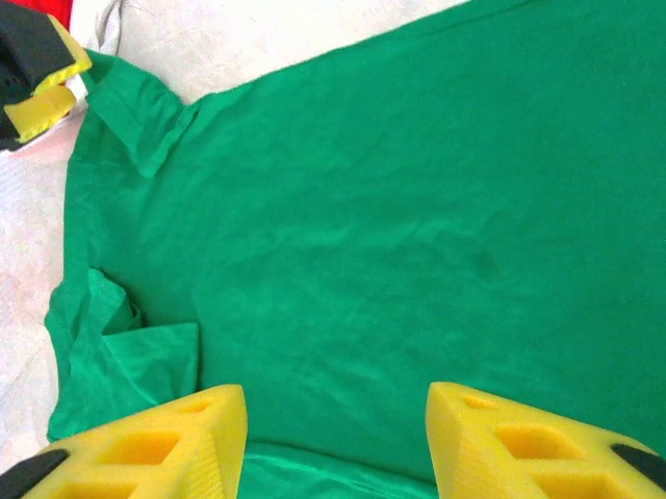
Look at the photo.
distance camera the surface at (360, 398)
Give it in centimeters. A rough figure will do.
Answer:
about 22 cm
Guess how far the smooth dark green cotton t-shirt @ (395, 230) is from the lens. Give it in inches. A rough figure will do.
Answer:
about 8 in
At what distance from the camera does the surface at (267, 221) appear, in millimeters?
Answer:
about 258 mm
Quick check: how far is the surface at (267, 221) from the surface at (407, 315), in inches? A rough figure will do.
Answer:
about 4 in
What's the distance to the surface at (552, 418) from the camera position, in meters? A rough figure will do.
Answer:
about 0.07 m
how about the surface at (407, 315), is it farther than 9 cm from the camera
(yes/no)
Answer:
yes
